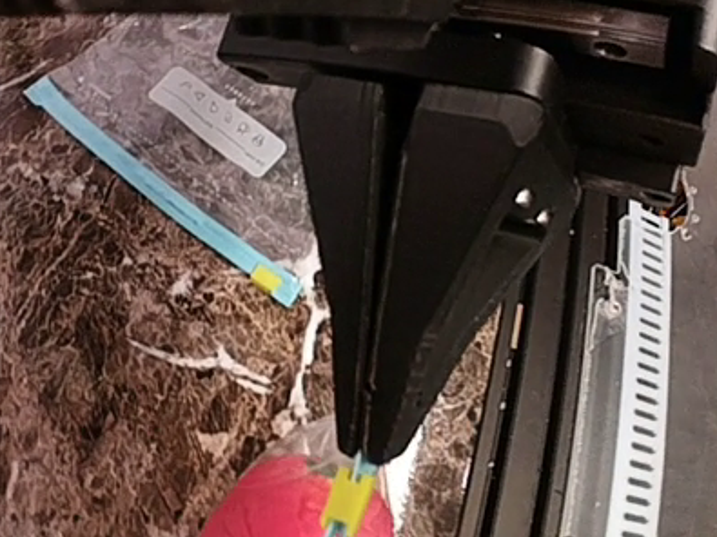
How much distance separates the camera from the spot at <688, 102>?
98 millimeters
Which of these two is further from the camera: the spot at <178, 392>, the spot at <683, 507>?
The spot at <683, 507>
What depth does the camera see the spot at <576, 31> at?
96 millimeters
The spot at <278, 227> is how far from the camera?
334 millimeters
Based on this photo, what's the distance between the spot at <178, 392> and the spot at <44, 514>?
86 millimeters
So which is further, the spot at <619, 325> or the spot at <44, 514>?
The spot at <619, 325>
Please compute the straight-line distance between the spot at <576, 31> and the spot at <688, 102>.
25 millimeters
